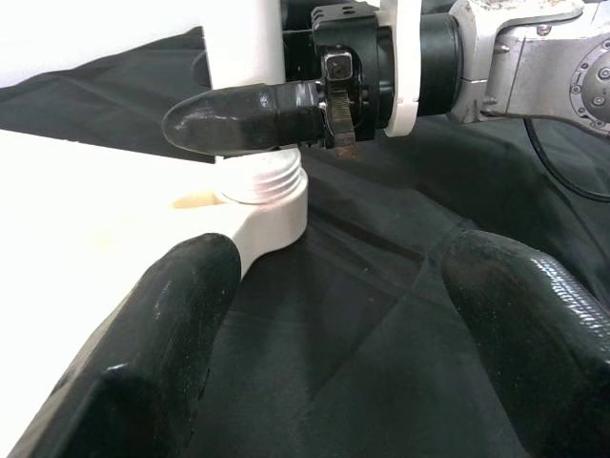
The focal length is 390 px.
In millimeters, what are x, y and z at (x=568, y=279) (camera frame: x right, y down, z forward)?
(46, 9, 68)

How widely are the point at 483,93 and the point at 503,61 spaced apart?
0.01 metres

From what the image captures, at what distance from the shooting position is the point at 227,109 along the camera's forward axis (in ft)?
0.50

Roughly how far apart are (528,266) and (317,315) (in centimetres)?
17.8

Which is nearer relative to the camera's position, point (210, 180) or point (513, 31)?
point (513, 31)

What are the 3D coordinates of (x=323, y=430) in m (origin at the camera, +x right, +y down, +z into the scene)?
(0.007, 0.099, 0.188)

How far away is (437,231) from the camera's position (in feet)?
0.91

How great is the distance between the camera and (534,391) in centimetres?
6.6

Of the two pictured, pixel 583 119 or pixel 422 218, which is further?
pixel 422 218

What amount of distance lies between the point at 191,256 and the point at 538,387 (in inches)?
2.74

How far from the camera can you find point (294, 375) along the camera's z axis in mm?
211

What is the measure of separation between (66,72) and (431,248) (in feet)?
1.74

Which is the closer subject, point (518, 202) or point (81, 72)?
point (518, 202)

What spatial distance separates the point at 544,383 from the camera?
0.06 meters

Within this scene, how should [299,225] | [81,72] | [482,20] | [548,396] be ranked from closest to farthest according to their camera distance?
[548,396] < [482,20] < [299,225] < [81,72]

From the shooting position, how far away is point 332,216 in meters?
0.29

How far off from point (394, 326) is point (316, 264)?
0.07m

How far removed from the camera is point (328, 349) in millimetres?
222

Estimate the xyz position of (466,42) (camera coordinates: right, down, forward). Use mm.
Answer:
(67, -78, 162)

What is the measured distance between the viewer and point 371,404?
7.75 inches

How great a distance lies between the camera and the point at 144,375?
56 mm

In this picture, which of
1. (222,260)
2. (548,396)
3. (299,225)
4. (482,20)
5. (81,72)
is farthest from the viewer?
(81,72)

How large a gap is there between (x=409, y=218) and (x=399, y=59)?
0.15 metres
